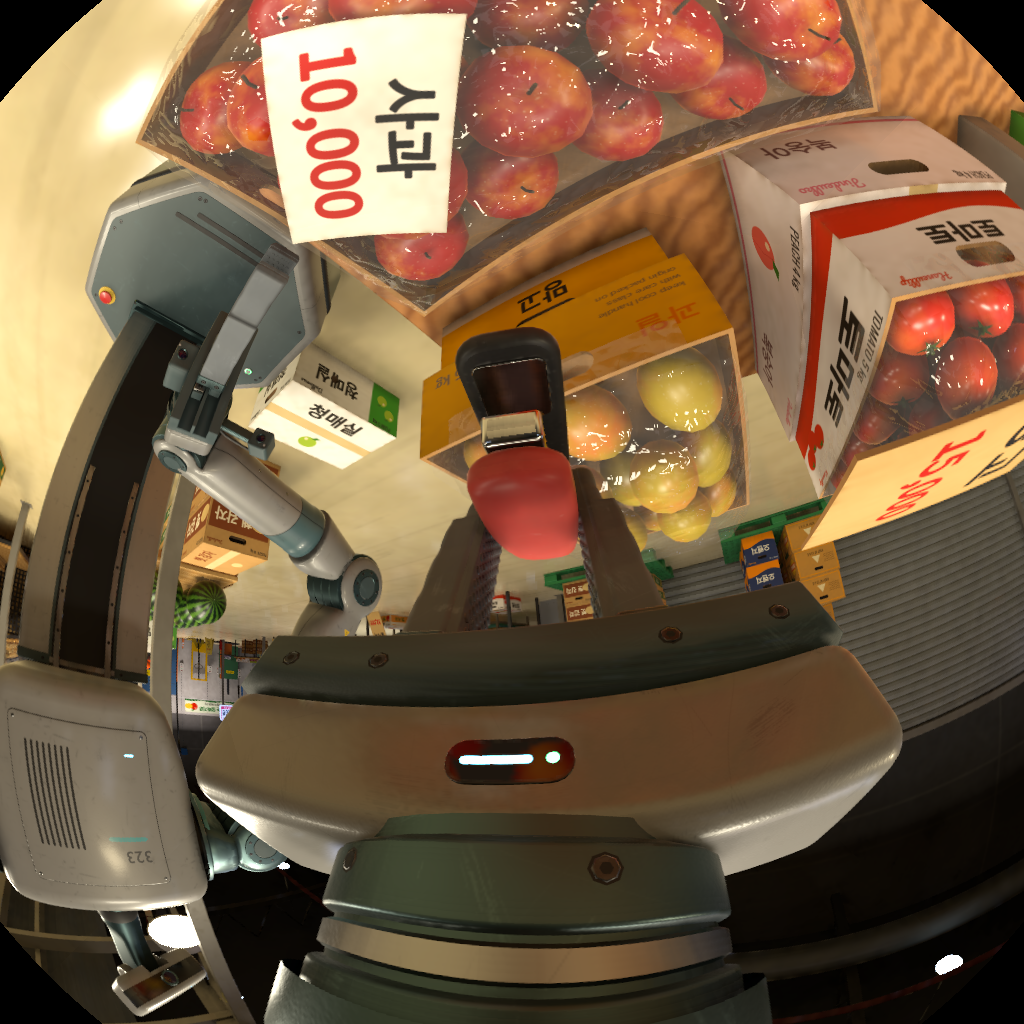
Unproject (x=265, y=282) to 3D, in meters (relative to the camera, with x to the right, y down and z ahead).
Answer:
(-0.157, -0.146, 0.188)

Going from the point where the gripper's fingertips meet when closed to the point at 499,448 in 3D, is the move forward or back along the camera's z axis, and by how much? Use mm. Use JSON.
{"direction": "back", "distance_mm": 89}

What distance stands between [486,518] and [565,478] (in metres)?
0.032

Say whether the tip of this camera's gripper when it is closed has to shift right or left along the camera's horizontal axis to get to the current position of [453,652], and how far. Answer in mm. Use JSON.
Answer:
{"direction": "left", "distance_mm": 25}

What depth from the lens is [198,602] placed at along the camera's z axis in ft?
5.038

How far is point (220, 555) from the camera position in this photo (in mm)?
1324

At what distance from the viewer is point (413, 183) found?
16.4 cm

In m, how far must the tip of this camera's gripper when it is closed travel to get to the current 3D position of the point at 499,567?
3.270

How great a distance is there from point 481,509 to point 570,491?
29mm

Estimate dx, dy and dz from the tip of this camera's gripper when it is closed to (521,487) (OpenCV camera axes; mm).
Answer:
(-10, 2, -95)

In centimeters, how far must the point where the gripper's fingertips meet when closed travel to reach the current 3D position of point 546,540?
5.8

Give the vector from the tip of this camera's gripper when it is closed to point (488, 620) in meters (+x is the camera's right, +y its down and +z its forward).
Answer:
(-0.021, 0.046, -0.075)

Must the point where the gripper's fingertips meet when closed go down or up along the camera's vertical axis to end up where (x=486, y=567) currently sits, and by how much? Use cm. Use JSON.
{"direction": "down", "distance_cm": 2.9}

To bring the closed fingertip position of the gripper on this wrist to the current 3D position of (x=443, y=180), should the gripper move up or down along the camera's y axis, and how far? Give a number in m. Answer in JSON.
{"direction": "up", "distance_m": 0.178}

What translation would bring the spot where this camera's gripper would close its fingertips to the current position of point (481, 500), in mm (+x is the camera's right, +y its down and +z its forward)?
(-22, 5, -89)

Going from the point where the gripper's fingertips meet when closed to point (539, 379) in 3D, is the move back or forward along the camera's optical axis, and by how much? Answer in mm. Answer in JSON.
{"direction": "back", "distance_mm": 69}

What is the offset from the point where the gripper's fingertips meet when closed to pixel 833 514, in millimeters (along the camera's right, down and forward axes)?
(300, 11, 89)

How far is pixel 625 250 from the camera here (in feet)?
1.203

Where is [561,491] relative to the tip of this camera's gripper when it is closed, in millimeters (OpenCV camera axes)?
(2, 3, -91)

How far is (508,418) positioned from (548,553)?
0.275 feet
